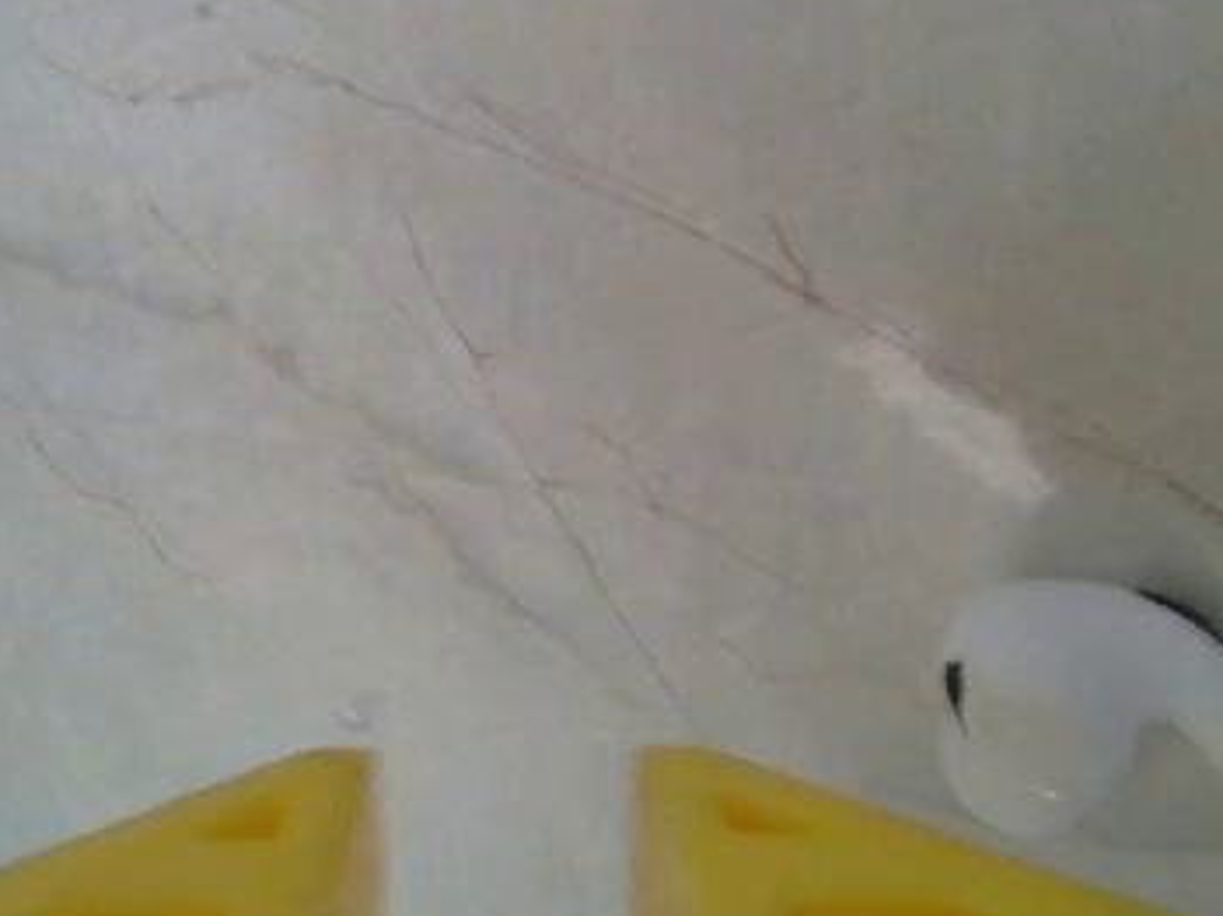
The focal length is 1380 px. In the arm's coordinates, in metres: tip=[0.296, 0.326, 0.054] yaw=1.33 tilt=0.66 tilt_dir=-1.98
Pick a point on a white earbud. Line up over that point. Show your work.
White earbud: at (1060, 673)
Where the gripper would land: (788, 557)
Offset right in the image ~ 0.024 m
Offset up in the image ~ -0.002 m
Image right, in the arm's axes = (cos(yaw), sin(yaw)) = (cos(1.33), sin(1.33)) = (0.238, 0.971)
Image up, in the arm's axes = (-sin(yaw), cos(yaw)) = (-0.971, 0.238)
Move = offset right * image right + offset up * image up = 0.024 * (0.238, 0.971) + (-0.002) * (-0.971, 0.238) = (0.008, 0.023) m
New position = tip + move = (0.296, 0.326) + (0.008, 0.023) = (0.304, 0.349) m
Length of the move = sqrt(0.008**2 + 0.023**2) = 0.024 m
Already lined up (within 0.02 m)? 0.024 >= 0.02, so no
